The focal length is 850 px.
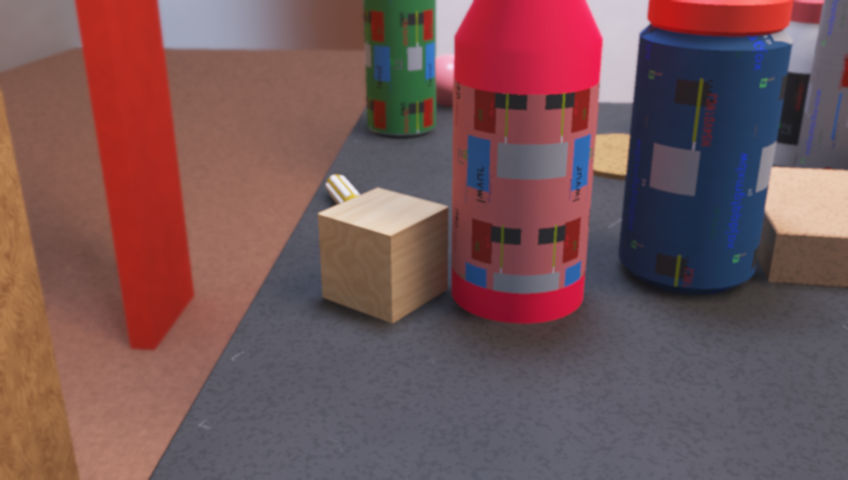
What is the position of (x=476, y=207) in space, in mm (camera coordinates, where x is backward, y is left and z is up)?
(-366, -22, 14)

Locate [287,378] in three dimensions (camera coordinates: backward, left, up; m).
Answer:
(-0.339, 0.054, -0.055)

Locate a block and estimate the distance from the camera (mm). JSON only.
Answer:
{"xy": [384, 253], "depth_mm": 368}

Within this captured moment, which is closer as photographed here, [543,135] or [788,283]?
[543,135]

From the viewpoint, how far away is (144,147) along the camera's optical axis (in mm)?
1806

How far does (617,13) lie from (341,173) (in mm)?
570

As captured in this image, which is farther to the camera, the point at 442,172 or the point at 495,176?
the point at 442,172

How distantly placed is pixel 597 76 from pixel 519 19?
0.143ft

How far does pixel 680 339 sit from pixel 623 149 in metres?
0.260

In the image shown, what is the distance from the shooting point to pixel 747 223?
0.388 m

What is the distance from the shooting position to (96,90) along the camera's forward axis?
1.670 metres

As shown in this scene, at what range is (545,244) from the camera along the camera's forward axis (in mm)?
365

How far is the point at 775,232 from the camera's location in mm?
407

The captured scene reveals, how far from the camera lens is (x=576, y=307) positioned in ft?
1.282

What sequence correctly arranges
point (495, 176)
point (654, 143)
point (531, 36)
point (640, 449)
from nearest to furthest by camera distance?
point (640, 449), point (531, 36), point (495, 176), point (654, 143)

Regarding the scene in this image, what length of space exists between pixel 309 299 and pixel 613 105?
1.369 ft

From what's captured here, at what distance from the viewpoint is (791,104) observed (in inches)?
22.16

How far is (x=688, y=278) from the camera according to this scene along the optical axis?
0.395 meters
